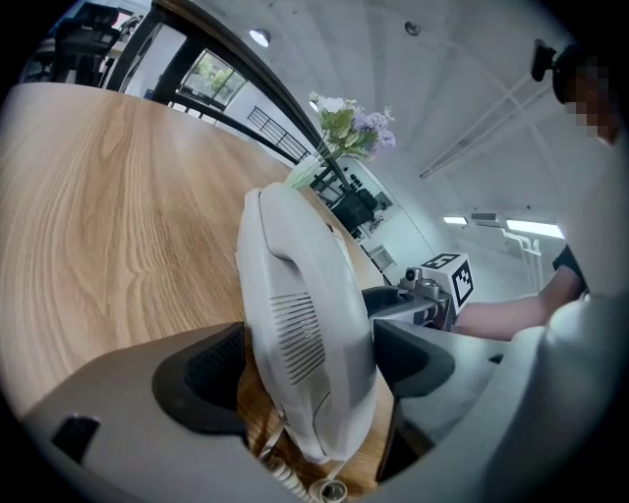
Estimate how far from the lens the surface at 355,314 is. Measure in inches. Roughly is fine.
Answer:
3 in
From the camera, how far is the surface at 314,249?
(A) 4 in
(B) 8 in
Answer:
A
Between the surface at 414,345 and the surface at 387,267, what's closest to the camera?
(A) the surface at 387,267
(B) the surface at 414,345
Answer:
B
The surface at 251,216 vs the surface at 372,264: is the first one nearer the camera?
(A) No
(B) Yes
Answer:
B
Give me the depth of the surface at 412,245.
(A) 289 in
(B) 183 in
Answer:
B
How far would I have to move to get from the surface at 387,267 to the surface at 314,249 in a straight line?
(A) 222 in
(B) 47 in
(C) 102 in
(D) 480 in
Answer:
A
